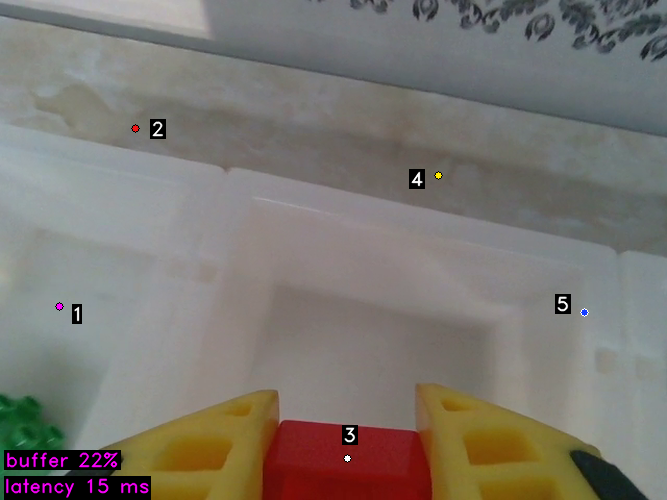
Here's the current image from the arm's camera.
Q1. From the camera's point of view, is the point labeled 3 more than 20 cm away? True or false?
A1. false

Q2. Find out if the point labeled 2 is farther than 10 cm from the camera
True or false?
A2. true

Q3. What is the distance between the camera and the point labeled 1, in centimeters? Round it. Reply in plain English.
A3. The point labeled 1 appears at a camera distance of 19 cm.

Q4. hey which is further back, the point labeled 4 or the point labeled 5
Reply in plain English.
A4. Of the pair the point labeled 4 and the point labeled 5, the one farther out is the point labeled 4.

